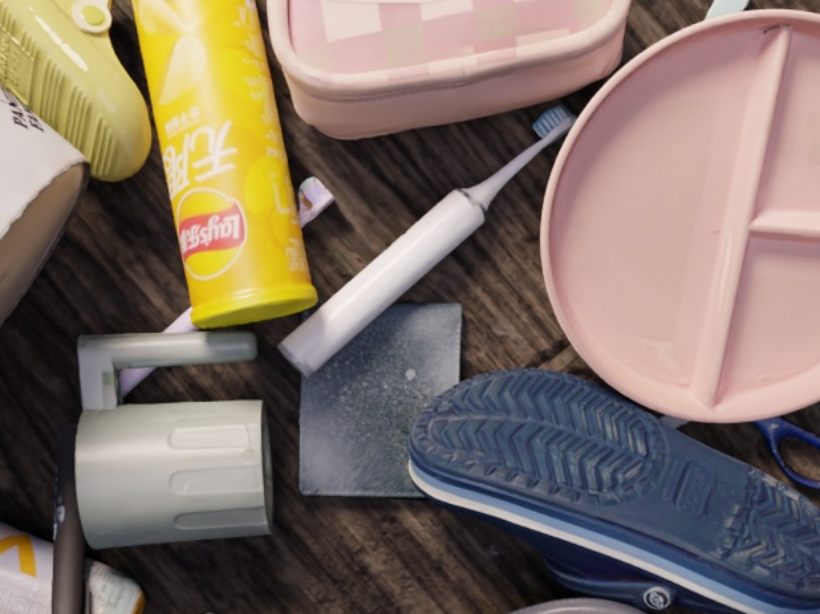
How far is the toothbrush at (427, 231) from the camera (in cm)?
70.6
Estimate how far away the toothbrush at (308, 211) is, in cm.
72.3
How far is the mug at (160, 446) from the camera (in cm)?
70.1
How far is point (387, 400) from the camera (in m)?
0.72
